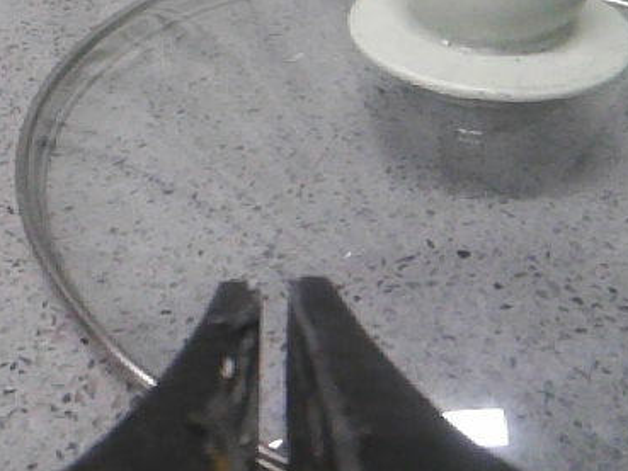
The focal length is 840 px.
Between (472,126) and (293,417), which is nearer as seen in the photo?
(293,417)

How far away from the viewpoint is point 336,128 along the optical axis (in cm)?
23.8

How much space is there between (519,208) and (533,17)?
0.158 feet

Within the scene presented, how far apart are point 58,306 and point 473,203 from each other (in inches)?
4.08

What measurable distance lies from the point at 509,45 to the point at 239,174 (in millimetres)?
75

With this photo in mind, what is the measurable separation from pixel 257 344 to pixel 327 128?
14.6cm

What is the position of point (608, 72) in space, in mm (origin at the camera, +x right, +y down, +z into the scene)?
(68, -38, 197)

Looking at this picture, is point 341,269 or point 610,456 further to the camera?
point 341,269

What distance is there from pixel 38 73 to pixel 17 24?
0.038 metres

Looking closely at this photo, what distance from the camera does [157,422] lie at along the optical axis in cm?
7.8

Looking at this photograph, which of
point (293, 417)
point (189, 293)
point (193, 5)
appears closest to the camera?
point (293, 417)

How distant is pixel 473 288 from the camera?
191 mm

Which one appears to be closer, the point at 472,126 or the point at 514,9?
the point at 514,9

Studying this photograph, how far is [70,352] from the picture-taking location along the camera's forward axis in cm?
17.3

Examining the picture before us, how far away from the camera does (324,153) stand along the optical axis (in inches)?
9.01

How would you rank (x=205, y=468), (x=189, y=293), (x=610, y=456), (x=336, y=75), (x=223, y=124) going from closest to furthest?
1. (x=205, y=468)
2. (x=610, y=456)
3. (x=189, y=293)
4. (x=223, y=124)
5. (x=336, y=75)

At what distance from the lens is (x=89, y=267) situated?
0.628ft

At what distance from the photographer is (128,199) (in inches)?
8.28

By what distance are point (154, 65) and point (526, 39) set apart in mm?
121

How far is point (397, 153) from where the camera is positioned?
0.755ft

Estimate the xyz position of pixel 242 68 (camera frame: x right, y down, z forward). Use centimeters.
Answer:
(-2.3, -5.3, 26.3)

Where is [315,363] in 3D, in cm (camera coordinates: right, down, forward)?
(0.0, 1.3, 9.0)

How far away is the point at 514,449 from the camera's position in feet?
0.526
